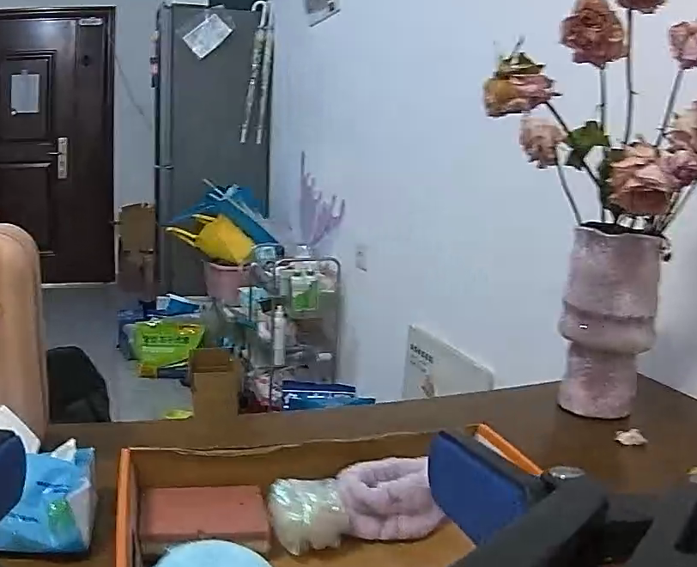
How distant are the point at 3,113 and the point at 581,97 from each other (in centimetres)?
428.7

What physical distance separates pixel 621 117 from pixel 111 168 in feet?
13.675

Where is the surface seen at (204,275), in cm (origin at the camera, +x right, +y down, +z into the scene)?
(-70.8, -4.1, 311.8)

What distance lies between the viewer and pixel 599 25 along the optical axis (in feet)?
1.877

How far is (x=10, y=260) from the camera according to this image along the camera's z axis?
0.503 meters

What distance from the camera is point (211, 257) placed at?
290.7 centimetres

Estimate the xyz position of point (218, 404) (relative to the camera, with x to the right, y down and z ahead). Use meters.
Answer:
(-0.463, 0.437, 2.261)

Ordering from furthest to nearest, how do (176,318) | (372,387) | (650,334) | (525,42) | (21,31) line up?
(21,31) > (176,318) > (372,387) > (525,42) > (650,334)

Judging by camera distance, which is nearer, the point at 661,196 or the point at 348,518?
the point at 348,518

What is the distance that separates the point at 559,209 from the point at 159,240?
7.917 ft

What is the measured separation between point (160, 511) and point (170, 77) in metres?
2.802

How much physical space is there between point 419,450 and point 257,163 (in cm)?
273.6

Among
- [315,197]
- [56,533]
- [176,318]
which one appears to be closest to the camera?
[56,533]

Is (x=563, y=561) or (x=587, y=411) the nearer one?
(x=563, y=561)

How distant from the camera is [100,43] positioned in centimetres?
427.2

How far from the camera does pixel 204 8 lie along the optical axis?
2.908 metres

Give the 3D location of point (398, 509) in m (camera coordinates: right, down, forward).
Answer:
(0.045, 0.182, 0.499)

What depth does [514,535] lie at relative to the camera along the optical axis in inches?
3.21

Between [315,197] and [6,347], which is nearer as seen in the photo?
[6,347]

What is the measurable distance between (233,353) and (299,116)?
40.94 inches

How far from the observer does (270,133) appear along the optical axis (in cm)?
313.7

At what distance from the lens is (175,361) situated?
2.762 meters

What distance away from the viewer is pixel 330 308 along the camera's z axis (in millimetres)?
2322
